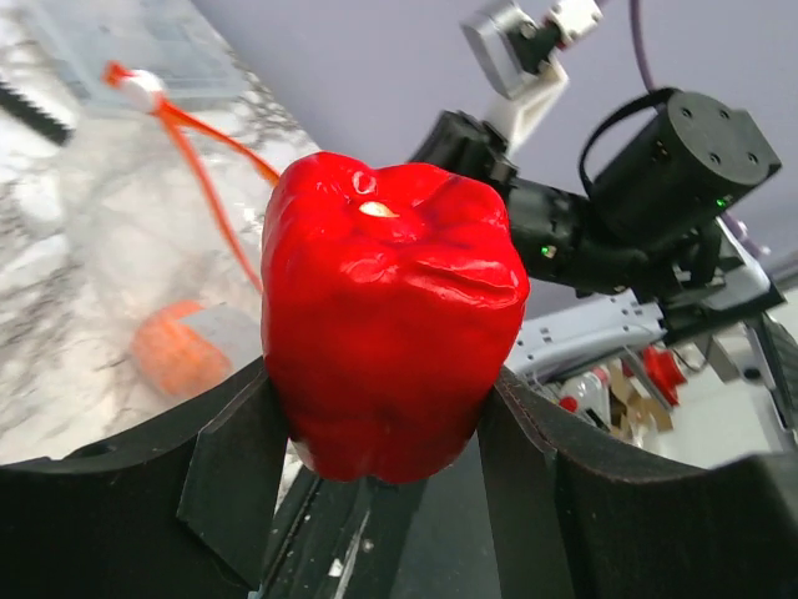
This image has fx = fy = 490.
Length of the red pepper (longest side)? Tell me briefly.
Somewhere around 85 mm.
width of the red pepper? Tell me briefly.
I'd say 57 mm.
